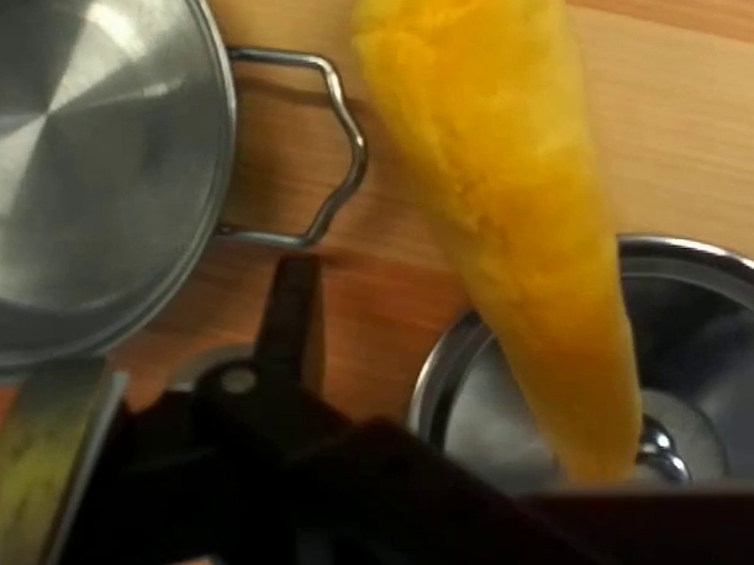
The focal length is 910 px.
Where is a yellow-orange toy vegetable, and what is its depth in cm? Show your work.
Location: (464, 43)
Endpoints: (436, 234), (600, 179)
Size in the image = √((600 - 436)² + (234 - 179)²) = 173 px
Physical size ≈ 3.3 cm
Depth = focal length × physical size / size in the image = 910 × 3.3 / 173 = 17.4 cm
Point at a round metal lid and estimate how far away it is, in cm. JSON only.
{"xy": [749, 422], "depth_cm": 20.3}
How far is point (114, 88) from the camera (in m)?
0.203
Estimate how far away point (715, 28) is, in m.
0.199
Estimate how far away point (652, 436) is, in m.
0.203
